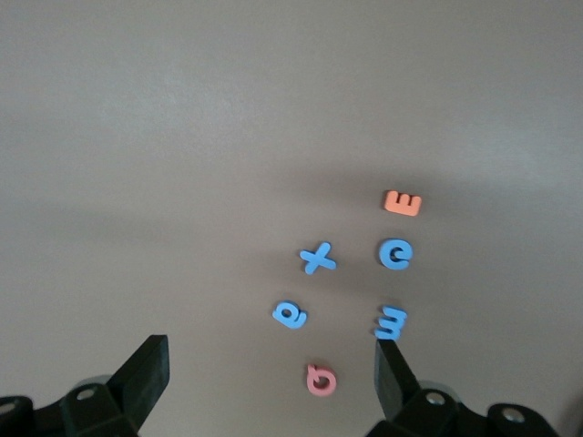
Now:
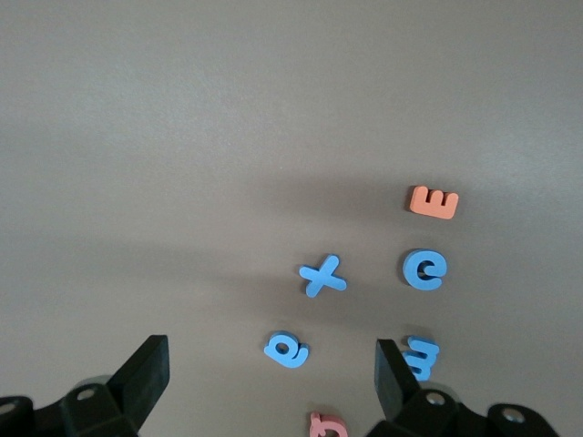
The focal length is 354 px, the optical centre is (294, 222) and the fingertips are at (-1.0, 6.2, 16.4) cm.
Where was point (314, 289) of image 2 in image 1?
[311, 268]
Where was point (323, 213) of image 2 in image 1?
[318, 209]
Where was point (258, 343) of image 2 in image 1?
[267, 309]
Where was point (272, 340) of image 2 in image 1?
[279, 307]
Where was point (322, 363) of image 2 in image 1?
[317, 325]
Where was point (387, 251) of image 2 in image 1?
[367, 239]
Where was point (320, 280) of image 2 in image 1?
[316, 261]
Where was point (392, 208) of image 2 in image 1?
[371, 206]
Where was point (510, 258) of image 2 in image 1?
[461, 246]
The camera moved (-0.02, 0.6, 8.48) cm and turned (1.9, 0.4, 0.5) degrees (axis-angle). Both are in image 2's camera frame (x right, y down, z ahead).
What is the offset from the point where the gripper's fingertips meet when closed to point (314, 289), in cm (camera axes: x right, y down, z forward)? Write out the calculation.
Match in image 1: (311, 268)
Lens distortion: small
Without the rotation = (311, 268) rotated by (-1.9, -0.4, -0.5) degrees = (309, 280)
Shift in y = 280 − 289 = -9 px, too small to triangulate
Depth ≈ 27.6 cm
Right of the camera = (x − centre x) × depth / focal length = (314 − 294) × 27.6 / 354 = 1.6 cm
Down from the camera = (y − centre y) × depth / focal length = (289 − 222) × 27.6 / 354 = 5.2 cm
From the fingertips = (right, down, depth) − fingertips = (1.6, 5.2, 27.6) − (-1.0, 6.2, 16.4) = (2.6, -1.0, 11.2) cm
Between the fingers? no
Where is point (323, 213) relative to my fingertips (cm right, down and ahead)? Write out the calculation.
Match in image 1: (318, 209)
Lens distortion: small
Without the rotation = (318, 209) rotated by (-1.9, -0.4, -0.5) degrees = (315, 221)
Shift in x = 315 − 323 = -8 px, too small to triangulate
Depth ≈ 27.2 cm
Right of the camera = (x − centre x) × depth / focal length = (323 − 294) × 27.2 / 354 = 2.2 cm
Down from the camera = (y − centre y) × depth / focal length = (213 − 222) × 27.2 / 354 = -0.7 cm
From the fingertips = (right, down, depth) − fingertips = (2.2, -0.7, 27.2) − (-1.0, 6.2, 16.4) = (3.2, -6.9, 10.8) cm
Between the fingers? no
